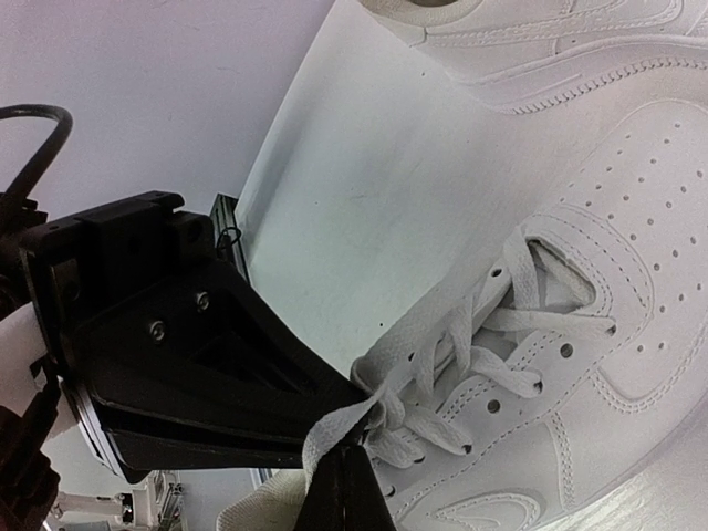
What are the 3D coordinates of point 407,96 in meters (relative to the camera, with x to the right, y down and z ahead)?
(0.052, -0.144, 0.300)

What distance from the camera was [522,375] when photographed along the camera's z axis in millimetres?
95

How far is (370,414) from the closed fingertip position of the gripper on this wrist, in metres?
0.015

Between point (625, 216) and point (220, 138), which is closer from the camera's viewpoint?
point (625, 216)

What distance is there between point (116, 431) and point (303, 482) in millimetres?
91

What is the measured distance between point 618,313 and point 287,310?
0.354m

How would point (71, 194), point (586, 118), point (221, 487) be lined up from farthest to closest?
point (71, 194) > point (221, 487) > point (586, 118)

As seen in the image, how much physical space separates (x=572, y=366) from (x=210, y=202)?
2.243 ft

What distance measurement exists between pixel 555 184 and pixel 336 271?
207mm

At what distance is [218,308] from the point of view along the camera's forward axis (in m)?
0.128

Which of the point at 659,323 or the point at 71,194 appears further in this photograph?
the point at 71,194

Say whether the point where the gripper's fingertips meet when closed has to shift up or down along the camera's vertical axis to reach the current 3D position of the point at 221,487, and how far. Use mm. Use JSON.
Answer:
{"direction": "down", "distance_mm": 267}

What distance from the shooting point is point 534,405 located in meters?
0.094

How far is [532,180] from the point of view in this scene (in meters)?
0.188

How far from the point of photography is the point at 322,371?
0.365 feet

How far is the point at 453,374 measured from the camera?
0.338ft

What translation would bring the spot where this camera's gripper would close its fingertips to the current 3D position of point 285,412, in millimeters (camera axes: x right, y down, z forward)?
(-18, -13, 1)

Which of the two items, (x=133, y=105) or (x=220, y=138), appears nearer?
(x=133, y=105)

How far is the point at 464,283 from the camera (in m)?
0.129

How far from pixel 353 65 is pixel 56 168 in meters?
0.544

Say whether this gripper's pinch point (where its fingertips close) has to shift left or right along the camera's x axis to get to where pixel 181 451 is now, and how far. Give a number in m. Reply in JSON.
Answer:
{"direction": "left", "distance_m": 0.053}

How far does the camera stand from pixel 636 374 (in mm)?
85

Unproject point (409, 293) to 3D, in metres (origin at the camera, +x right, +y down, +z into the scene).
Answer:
(0.043, 0.018, 0.254)

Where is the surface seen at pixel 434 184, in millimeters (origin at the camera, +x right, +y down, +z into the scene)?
(61, -57, 255)

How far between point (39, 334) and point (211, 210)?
629 millimetres

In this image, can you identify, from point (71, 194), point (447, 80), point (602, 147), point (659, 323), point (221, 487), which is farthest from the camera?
point (71, 194)

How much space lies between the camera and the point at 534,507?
0.318ft
